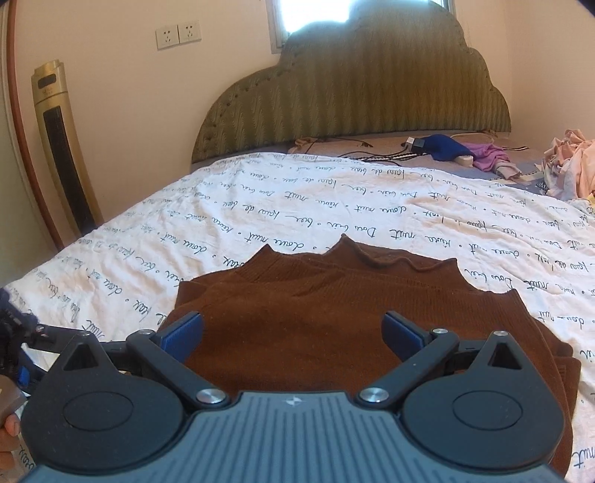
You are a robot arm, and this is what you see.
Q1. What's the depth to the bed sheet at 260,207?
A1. 18.7in

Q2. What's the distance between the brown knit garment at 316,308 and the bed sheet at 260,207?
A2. 9.6in

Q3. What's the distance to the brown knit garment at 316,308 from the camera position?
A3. 11.3in

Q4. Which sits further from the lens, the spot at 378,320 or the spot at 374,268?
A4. the spot at 374,268

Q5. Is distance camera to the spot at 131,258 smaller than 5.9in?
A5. no

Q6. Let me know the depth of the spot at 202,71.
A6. 32.7in

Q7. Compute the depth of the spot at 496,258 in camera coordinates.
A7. 12.9in

